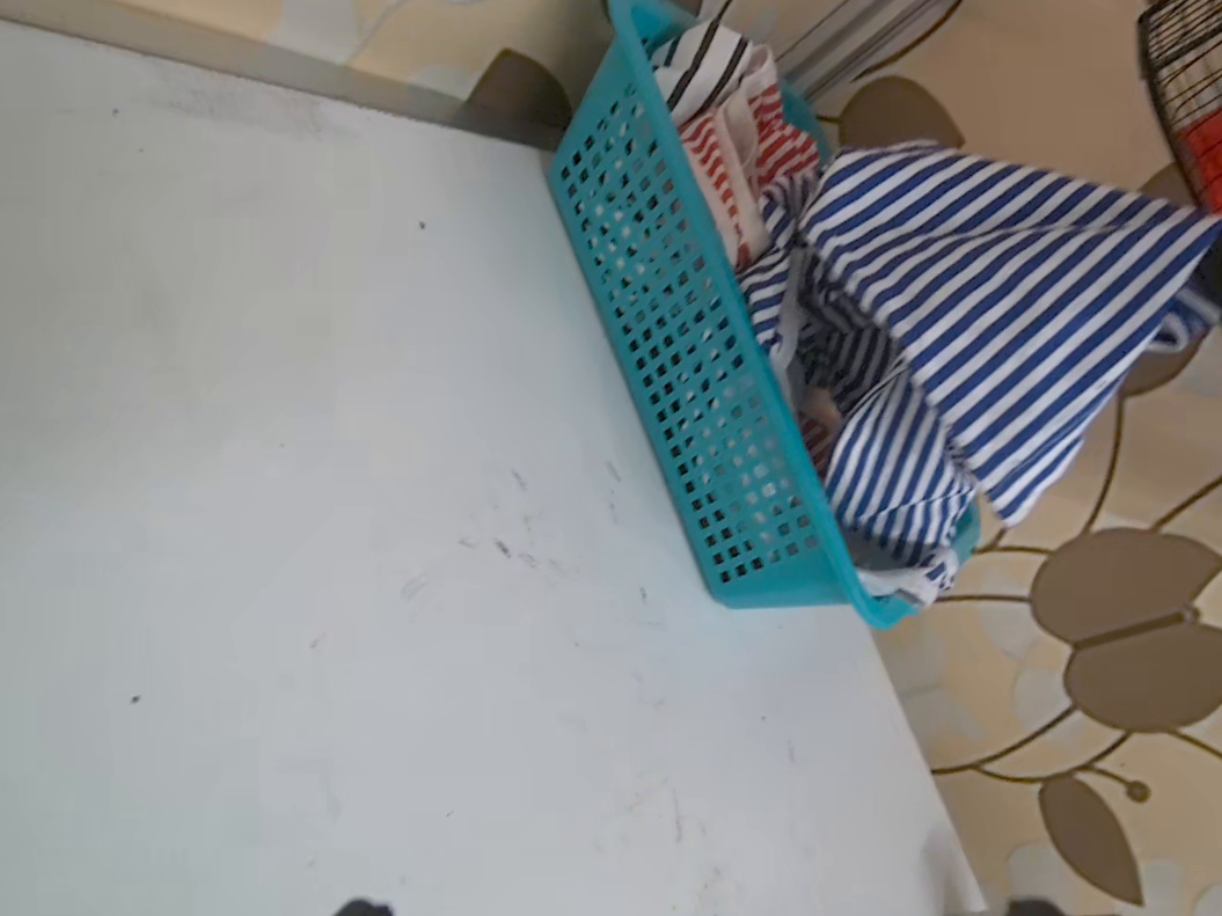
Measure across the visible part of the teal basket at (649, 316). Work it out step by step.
Physical size ~ 29.9 cm
Edges: (603, 58), (810, 606)
Apparent size = sqrt((810 - 603)**2 + (606 - 58)**2) = 586 px
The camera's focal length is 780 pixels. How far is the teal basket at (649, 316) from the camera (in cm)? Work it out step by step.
Distance from the camera = focal length * physical size / apparent size = 780 * 29.9 / 586 = 39.8 cm
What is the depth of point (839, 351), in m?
0.42
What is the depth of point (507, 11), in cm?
42.0
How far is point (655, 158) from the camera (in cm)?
40.8
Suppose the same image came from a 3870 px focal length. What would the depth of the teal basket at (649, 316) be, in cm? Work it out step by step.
Distance from the camera = focal length * physical size / apparent size = 3870 * 29.9 / 586 = 197.5 cm
